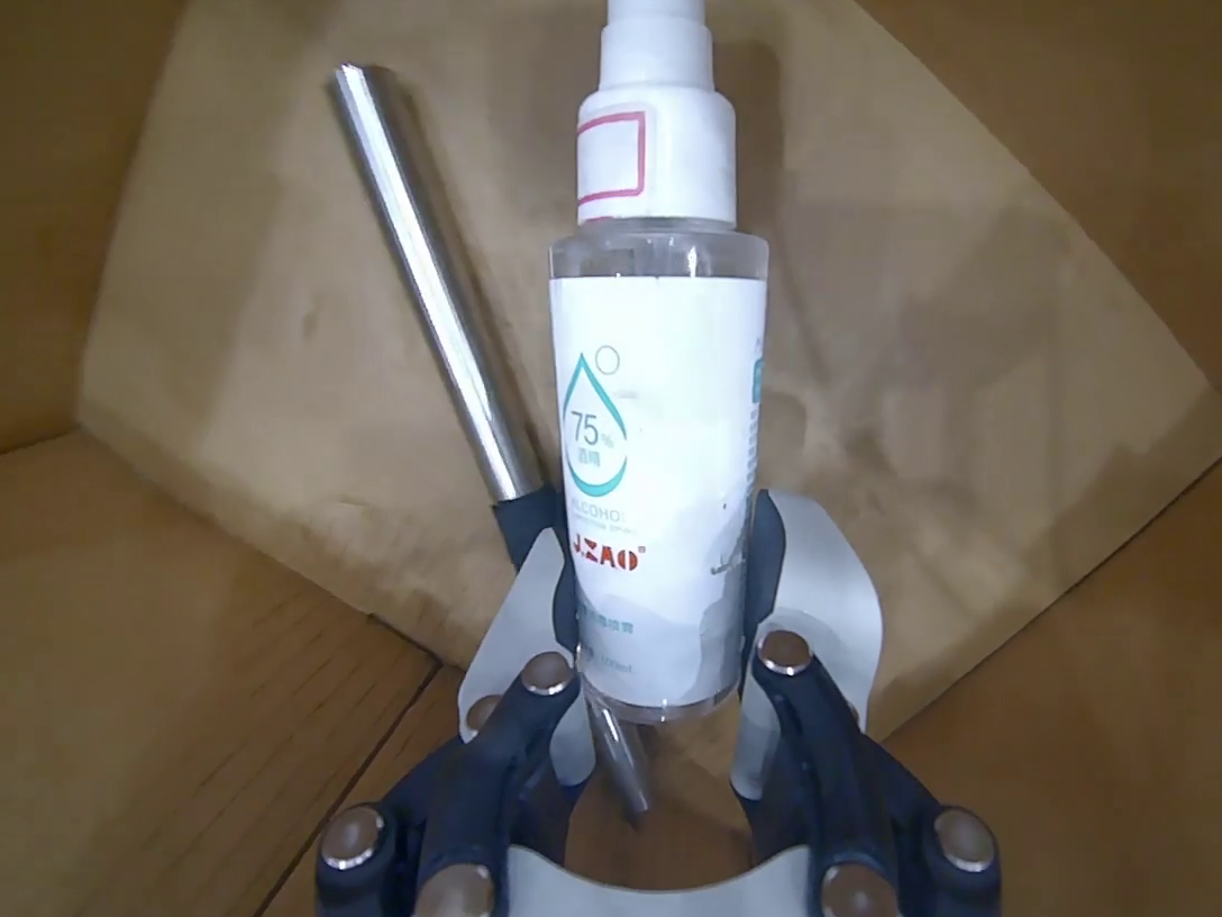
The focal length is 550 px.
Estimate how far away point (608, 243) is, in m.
0.080
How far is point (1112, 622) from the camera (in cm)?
15.1
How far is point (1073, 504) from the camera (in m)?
0.158
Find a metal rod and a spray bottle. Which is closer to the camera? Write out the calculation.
Metal rod: pixel (430, 286), depth ≈ 13.3 cm
Spray bottle: pixel (653, 364), depth ≈ 8.4 cm
Compare the depths: 8.4 < 13.3
Closer: spray bottle
